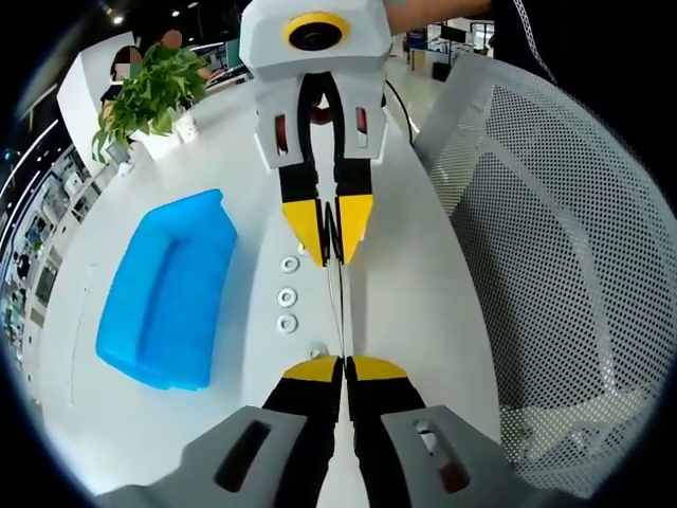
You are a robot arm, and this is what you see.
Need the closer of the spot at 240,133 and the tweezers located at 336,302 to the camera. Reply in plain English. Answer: The nearer to the camera, of the spot at 240,133 and the tweezers located at 336,302, is the tweezers located at 336,302.
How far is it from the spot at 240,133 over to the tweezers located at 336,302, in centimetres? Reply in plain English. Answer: Straight-line distance, the spot at 240,133 to the tweezers located at 336,302: 41.8cm.
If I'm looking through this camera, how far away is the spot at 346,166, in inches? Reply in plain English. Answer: The distance between the lens and the spot at 346,166 is 4.8in.
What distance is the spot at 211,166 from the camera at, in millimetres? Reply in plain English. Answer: In camera coordinates, the spot at 211,166 has a depth of 312mm.
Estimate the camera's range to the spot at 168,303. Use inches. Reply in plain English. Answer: From where the picture was taken, the spot at 168,303 is about 6.5in away.
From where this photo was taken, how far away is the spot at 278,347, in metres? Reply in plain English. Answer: The spot at 278,347 appears at a camera distance of 0.140m.
